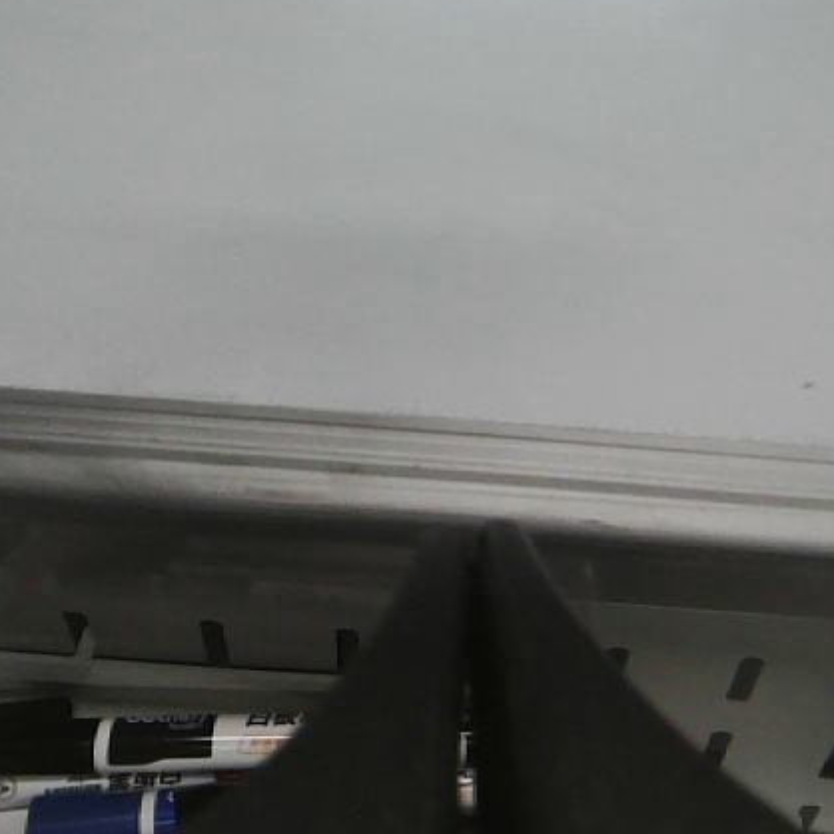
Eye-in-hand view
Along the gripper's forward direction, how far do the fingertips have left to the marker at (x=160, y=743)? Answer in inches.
3.4 in from the fingertips.
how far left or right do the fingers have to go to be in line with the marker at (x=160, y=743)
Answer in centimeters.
Estimate: 7.5 cm to the left.
